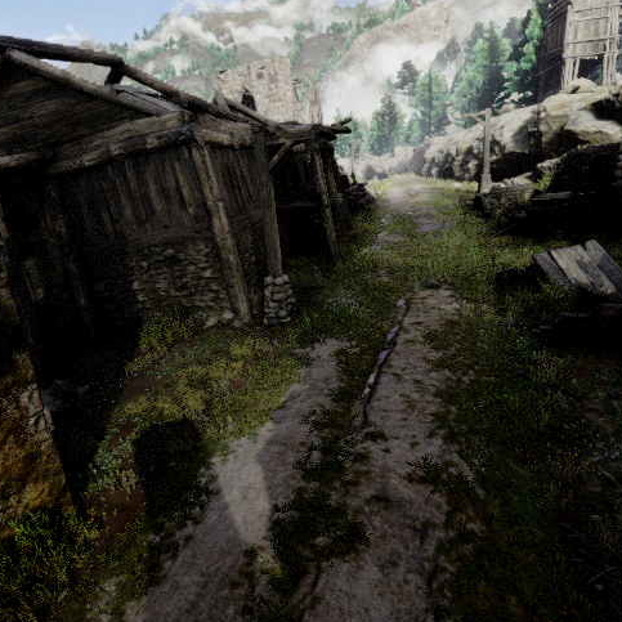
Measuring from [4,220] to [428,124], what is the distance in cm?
6195

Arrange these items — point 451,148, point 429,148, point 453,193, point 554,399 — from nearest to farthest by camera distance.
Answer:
point 554,399, point 453,193, point 451,148, point 429,148

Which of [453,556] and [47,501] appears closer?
[453,556]

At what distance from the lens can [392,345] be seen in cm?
913

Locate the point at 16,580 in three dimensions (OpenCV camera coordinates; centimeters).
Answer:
(-360, 328, 480)

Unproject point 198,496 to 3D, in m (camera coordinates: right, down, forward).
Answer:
(-1.55, 2.55, 5.57)

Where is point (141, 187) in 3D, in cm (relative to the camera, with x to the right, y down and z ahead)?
(-470, -342, 1119)

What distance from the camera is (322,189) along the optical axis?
15262 mm

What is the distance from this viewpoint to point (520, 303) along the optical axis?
9917 mm

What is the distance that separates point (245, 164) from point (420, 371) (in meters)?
9.63

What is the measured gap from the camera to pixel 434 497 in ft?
17.1

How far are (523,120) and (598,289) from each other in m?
24.5

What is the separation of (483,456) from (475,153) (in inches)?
1250

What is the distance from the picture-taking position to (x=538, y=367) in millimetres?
7632

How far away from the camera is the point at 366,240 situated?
696 inches

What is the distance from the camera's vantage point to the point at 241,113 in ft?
77.1

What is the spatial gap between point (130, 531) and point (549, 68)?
39.7 meters

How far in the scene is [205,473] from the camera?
6.11 m

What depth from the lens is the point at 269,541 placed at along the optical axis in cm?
487

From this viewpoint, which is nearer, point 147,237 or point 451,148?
point 147,237

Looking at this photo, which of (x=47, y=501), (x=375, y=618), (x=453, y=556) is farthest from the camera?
(x=47, y=501)

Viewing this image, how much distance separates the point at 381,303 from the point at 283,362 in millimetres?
3442

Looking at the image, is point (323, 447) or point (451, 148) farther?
point (451, 148)
